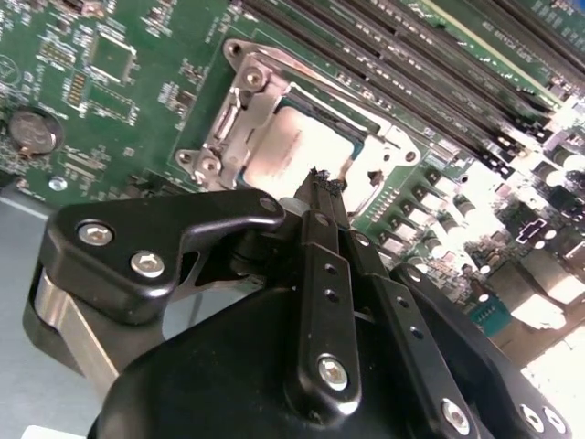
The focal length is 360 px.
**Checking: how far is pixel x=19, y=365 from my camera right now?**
Depth: 13.1 cm.

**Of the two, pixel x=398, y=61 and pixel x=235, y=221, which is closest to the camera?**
Pixel x=235, y=221 is closer.

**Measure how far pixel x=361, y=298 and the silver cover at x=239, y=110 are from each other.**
Close to 10.1 cm.

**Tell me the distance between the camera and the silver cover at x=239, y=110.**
Maybe 15.9 cm.

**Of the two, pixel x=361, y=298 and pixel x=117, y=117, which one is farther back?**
Pixel x=117, y=117 is farther.

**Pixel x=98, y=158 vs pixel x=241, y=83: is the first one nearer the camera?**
No.

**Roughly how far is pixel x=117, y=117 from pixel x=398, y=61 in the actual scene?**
It's about 12.9 cm.

